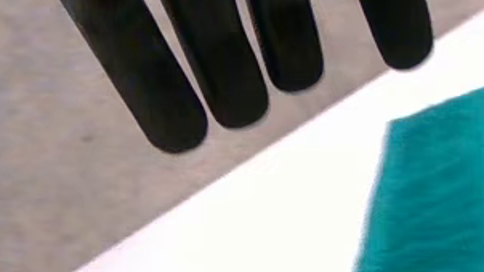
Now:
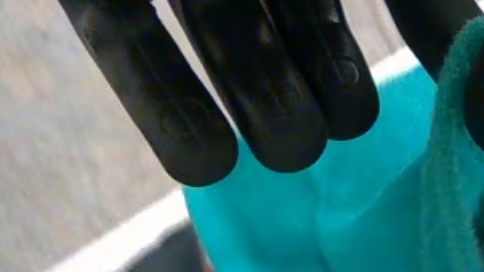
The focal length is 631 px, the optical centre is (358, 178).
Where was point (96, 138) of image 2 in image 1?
[22, 207]
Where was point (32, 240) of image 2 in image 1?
out of view
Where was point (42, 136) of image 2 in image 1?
out of view
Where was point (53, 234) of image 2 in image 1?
out of view
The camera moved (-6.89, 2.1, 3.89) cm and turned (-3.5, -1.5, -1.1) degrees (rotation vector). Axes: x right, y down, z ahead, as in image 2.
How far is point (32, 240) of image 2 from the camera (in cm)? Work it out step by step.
Same point in image 1: out of view, so can't triangulate
Depth by eye ≈ 57.5 cm
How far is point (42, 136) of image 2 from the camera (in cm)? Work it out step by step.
Same point in image 1: out of view, so can't triangulate
Depth by eye ≈ 55.0 cm
